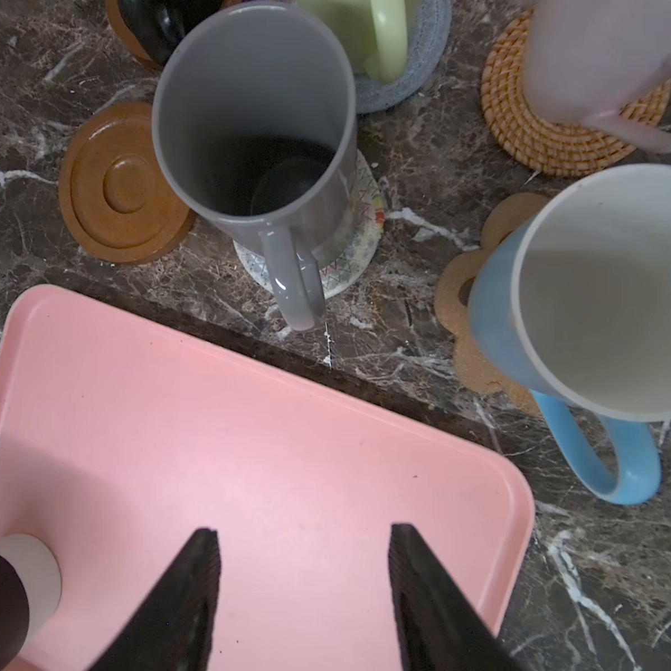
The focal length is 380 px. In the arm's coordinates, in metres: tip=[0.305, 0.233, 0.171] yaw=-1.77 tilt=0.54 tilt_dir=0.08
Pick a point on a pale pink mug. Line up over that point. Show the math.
Pale pink mug: at (611, 64)
Where the gripper would land: (345, 429)
Gap right in the picture ≈ 0.122 m
Gap up in the picture ≈ 0.167 m
Picture right, in the arm's axes = (cos(yaw), sin(yaw)) = (cos(-1.77), sin(-1.77)) = (-0.198, -0.980)
Picture up, in the arm's axes = (-sin(yaw), cos(yaw)) = (0.980, -0.198)
Move = gap right × picture right + gap up × picture up = 0.122 × (-0.198, -0.980) + 0.167 × (0.980, -0.198) = (0.140, -0.153) m
Goal = tip + move = (0.305, 0.233) + (0.140, -0.153) = (0.445, 0.080) m
Distance to move = √(0.140² + (-0.153)²) = 0.207 m
Lined up before moving (within 0.02 m)? 0.207 ≥ 0.02, so no
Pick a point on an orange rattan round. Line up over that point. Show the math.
Orange rattan round: at (518, 133)
Where the gripper would land: (345, 429)
Gap right in the picture ≈ 0.108 m
Gap up in the picture ≈ 0.176 m
Picture right, in the arm's axes = (cos(yaw), sin(yaw)) = (cos(-1.77), sin(-1.77)) = (-0.198, -0.980)
Picture up, in the arm's axes = (-sin(yaw), cos(yaw)) = (0.980, -0.198)
Move = gap right × picture right + gap up × picture up = 0.108 × (-0.198, -0.980) + 0.176 × (0.980, -0.198) = (0.151, -0.141) m
Goal = tip + move = (0.305, 0.233) + (0.151, -0.141) = (0.456, 0.092) m
Distance to move = √(0.151² + (-0.141)²) = 0.207 m
Lined up before moving (within 0.02 m)? 0.207 ≥ 0.02, so no
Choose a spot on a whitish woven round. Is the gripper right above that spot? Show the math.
Whitish woven round: at (355, 256)
Where the gripper would land: (345, 429)
Gap right in the picture ≈ 0.007 m
Gap up in the picture ≈ 0.107 m
Picture right, in the arm's axes = (cos(yaw), sin(yaw)) = (cos(-1.77), sin(-1.77)) = (-0.198, -0.980)
Picture up, in the arm's axes = (-sin(yaw), cos(yaw)) = (0.980, -0.198)
Move = gap right × picture right + gap up × picture up = 0.007 × (-0.198, -0.980) + 0.107 × (0.980, -0.198) = (0.103, -0.028) m
Goal = tip + move = (0.305, 0.233) + (0.103, -0.028) = (0.408, 0.205) m
Distance to move = √(0.103² + (-0.028)²) = 0.107 m
Lined up (within 0.02 m)? 0.107 ≥ 0.02, so no
